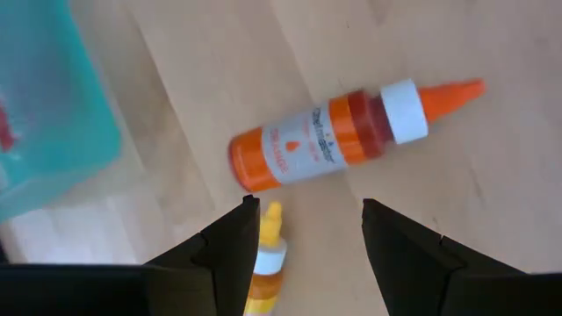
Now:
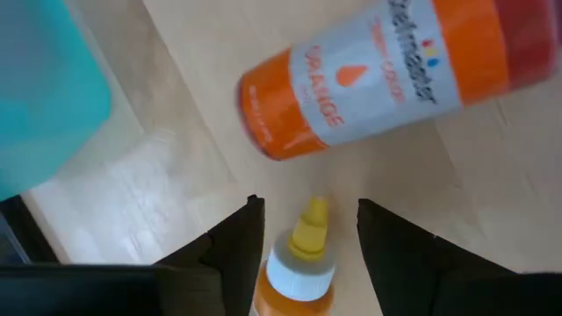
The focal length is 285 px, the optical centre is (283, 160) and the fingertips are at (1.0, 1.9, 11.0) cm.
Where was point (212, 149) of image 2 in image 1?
[199, 185]
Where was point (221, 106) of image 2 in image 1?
[210, 155]
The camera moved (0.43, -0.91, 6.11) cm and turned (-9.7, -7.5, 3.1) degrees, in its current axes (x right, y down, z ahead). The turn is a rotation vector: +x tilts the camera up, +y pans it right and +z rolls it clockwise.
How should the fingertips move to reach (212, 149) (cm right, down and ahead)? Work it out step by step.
In image 1: (199, 185)
Lens distortion: small
Corrected for the turn = (199, 185) rotated by (9.7, 7.5, -3.1) degrees = (239, 140)
Parallax in x = 239 - 212 = 27 px
Pixels from centre = 239 - 283 = -44 px
Depth = (focal length × move right - pixels from centre × move ahead) / parallax = (285 × 0.43 - (-44) × 6.11) / 27 = (122.55 - (-268.84)) / 27 = 391.39 / 27 = 14.5 cm
Right of the camera = (x - centre x) × depth / focal length = (212 - 283) × 14.5 / 285 = -3.6 cm
Down from the camera = (y - centre y) × depth / focal length = (149 - 160) × 14.5 / 285 = -0.6 cm
From the fingertips = (right, down, depth) - fingertips = (-3.6, -0.6, 14.5) - (1.0, 1.9, 11.0) = (-4.6, -2.5, 3.5) cm
Would the fingertips close on that exact spot? no
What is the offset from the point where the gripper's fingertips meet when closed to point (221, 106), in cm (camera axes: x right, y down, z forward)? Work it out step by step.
In image 1: (210, 155)
Lens distortion: small
Corrected for the turn = (210, 155) rotated by (9.7, 7.5, -3.1) degrees = (246, 110)
Parallax in x = 246 - 221 = 25 px
Pixels from centre = 246 - 283 = -37 px
Depth = (focal length × move right - pixels from centre × move ahead) / parallax = (285 × 0.43 - (-37) × 6.11) / 25 = (122.55 - (-226.07)) / 25 = 348.62 / 25 = 13.9 cm
Right of the camera = (x - centre x) × depth / focal length = (221 - 283) × 13.9 / 285 = -3.0 cm
Down from the camera = (y - centre y) × depth / focal length = (106 - 160) × 13.9 / 285 = -2.6 cm
From the fingertips = (right, down, depth) - fingertips = (-3.0, -2.6, 13.9) - (1.0, 1.9, 11.0) = (-4.0, -4.5, 2.9) cm
Would the fingertips close on that exact spot? no
